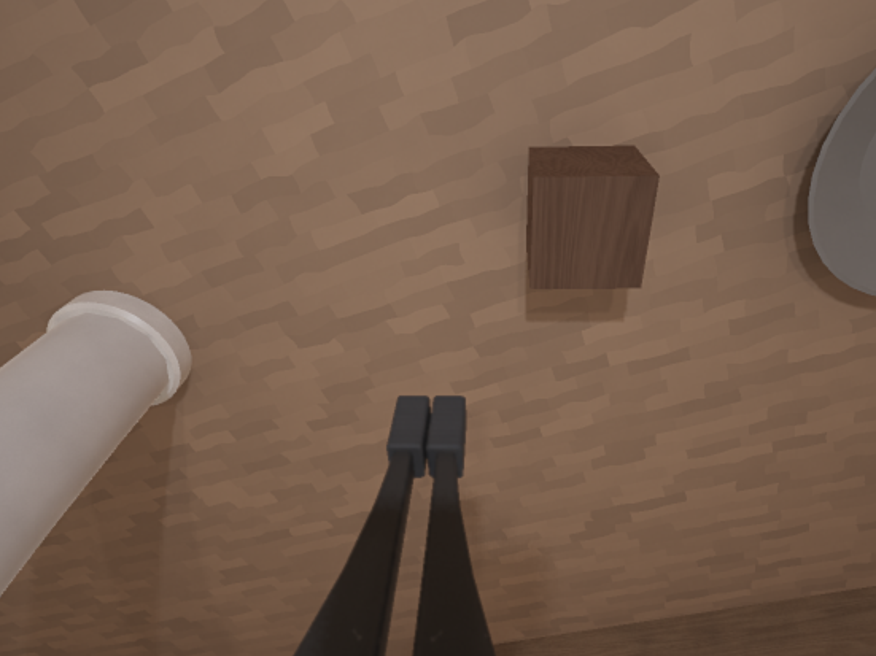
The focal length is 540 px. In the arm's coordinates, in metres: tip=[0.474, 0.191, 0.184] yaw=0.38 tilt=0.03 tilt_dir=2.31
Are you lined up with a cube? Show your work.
Cube: pixel (589, 216)
Spot straight below the gripper: (476, 149)
Gap right in the image ≈ 0.059 m
Gap up in the image ≈ -0.017 m
Image right, in the arm's axes = (cos(yaw), sin(yaw)) = (cos(0.38), sin(0.38)) = (0.929, 0.371)
Image up, in the arm's axes = (-sin(yaw), cos(yaw)) = (-0.371, 0.929)
Move = gap right · image right + gap up · image up = 0.059 · (0.929, 0.371) + (-0.017) · (-0.371, 0.929) = (0.061, 0.006) m
New position = tip + move = (0.474, 0.191) + (0.061, 0.006) = (0.535, 0.197) m
Distance to move = √(0.061² + 0.006²) = 0.061 m
Lined up (within 0.02 m)? 0.061 ≥ 0.02, so no
